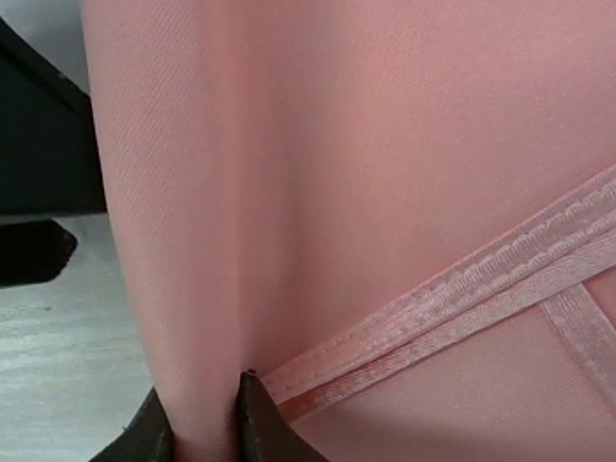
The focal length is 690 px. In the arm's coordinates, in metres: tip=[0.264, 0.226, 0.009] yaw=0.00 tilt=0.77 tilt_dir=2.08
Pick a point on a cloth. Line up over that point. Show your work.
Cloth: at (207, 392)
Where the gripper would land: (218, 396)
Gap right in the picture ≈ 0.007 m
Gap up in the picture ≈ 0.010 m
Picture right, in the arm's axes = (cos(yaw), sin(yaw)) = (cos(0.00), sin(0.00)) = (1.000, 0.000)
Picture up, in the arm's axes = (-sin(yaw), cos(yaw)) = (0.000, 1.000)
Move = gap right × picture right + gap up × picture up = 0.007 × (1.000, 0.000) + 0.010 × (0.000, 1.000) = (0.007, 0.010) m
Target = tip + move = (0.264, 0.226) + (0.007, 0.010) = (0.271, 0.236) m
Distance to move = √(0.007² + 0.010²) = 0.012 m
Lined up already (within 0.02 m)? 0.012 < 0.02, so yes
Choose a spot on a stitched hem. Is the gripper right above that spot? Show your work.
Stitched hem: at (542, 263)
Where the gripper would land: (218, 396)
Gap right in the picture ≈ 0.062 m
Gap up in the picture ≈ 0.035 m
Picture right, in the arm's axes = (cos(yaw), sin(yaw)) = (cos(0.00), sin(0.00)) = (1.000, 0.000)
Picture up, in the arm's axes = (-sin(yaw), cos(yaw)) = (0.000, 1.000)
Move = gap right × picture right + gap up × picture up = 0.062 × (1.000, 0.000) + 0.035 × (0.000, 1.000) = (0.062, 0.035) m
Target = tip + move = (0.264, 0.226) + (0.062, 0.035) = (0.326, 0.261) m
Distance to move = √(0.062² + 0.035²) = 0.071 m
Lined up (within 0.02 m)? 0.071 ≥ 0.02, so no
